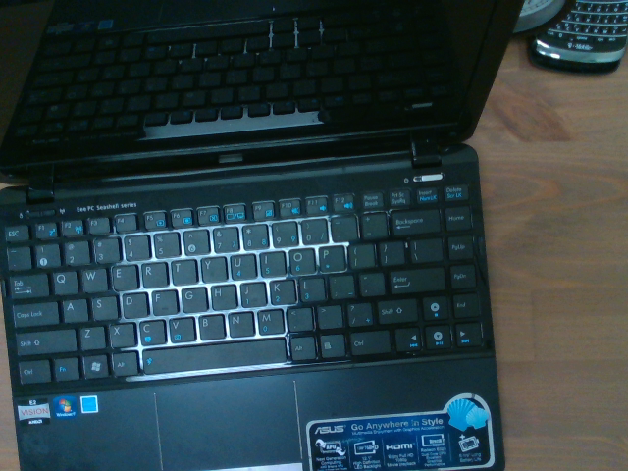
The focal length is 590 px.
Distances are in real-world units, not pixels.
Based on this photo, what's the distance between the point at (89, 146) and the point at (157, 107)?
~4.7 cm

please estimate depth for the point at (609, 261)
~37.6 cm

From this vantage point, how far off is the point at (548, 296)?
~37.6 cm

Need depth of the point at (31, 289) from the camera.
~36.0 cm

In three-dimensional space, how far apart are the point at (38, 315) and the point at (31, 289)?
~1.6 cm

